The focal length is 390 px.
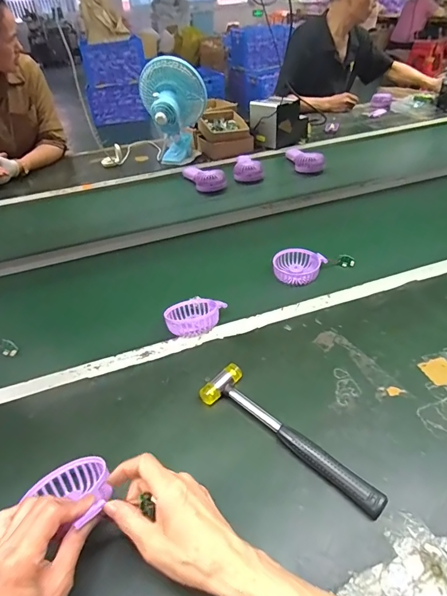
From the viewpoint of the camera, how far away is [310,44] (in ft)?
5.071

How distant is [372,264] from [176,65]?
0.829 metres

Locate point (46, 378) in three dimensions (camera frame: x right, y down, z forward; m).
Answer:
(-0.257, 0.117, 0.563)

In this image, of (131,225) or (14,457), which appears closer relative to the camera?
(14,457)

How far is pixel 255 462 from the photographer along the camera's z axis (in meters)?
0.454

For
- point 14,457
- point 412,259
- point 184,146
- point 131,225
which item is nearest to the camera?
point 14,457

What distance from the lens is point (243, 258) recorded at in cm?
77.5

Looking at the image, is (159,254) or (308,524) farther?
(159,254)

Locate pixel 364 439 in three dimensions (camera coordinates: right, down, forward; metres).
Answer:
(0.168, 0.169, 0.464)

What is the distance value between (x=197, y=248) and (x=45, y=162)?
0.854m

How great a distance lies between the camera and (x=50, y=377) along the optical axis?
1.854ft

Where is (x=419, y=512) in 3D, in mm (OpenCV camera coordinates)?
(204, 223, 406)

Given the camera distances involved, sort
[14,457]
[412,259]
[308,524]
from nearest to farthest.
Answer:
1. [308,524]
2. [14,457]
3. [412,259]

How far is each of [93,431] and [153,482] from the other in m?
0.164

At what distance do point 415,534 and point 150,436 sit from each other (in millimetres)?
304

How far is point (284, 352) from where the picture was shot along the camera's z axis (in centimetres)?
57.0

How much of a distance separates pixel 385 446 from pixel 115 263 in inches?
23.77

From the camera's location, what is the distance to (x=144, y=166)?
1351mm

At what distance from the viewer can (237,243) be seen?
820 millimetres

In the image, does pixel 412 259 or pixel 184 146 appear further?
pixel 184 146

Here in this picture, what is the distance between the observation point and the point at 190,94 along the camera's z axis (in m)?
1.162

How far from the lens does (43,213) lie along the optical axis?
1047 millimetres

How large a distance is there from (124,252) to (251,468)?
0.556 metres
